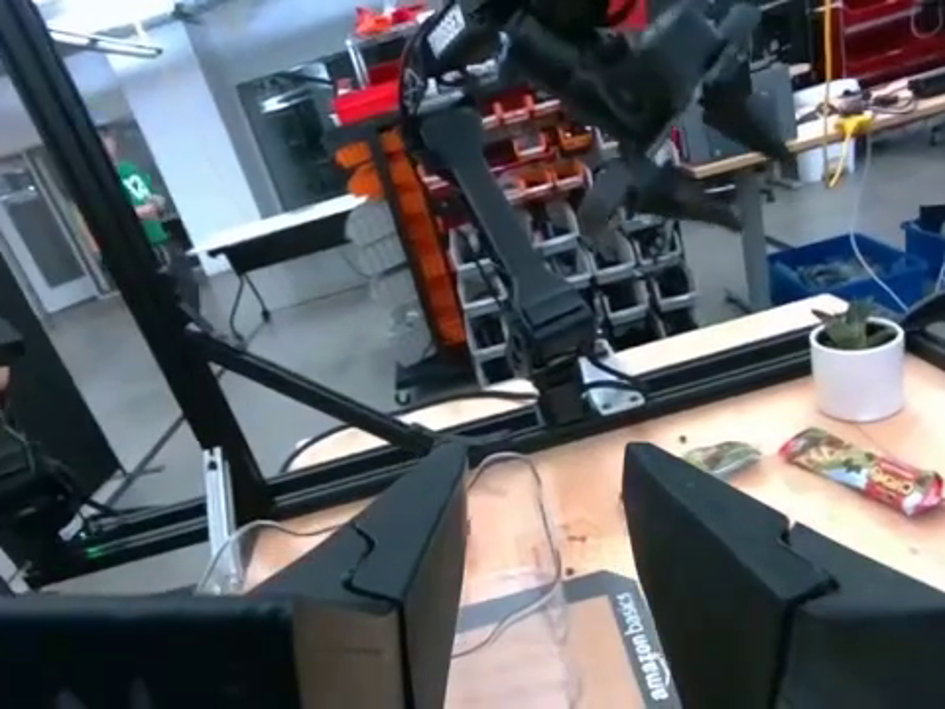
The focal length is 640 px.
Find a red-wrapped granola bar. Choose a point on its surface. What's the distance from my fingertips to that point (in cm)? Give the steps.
Where the fingertips would meet: pixel (546, 466), depth ≈ 10.9 cm
Red-wrapped granola bar: pixel (904, 485), depth ≈ 47.1 cm
Ahead = object depth - fingertip depth = 47.1 - 10.9 = 36.2 cm
Right of the fingertips ≈ 30.2 cm
Down from the fingertips ≈ 7.6 cm
Distance = sqrt(ahead^2 + right^2 + down^2) = sqrt(36.2^2 + 30.2^2 + 7.6^2) = 47.8 cm
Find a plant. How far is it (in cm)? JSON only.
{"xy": [851, 333], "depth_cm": 58.0}
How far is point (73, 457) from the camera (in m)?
2.760
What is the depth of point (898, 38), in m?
3.921
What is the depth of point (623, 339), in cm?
236.8
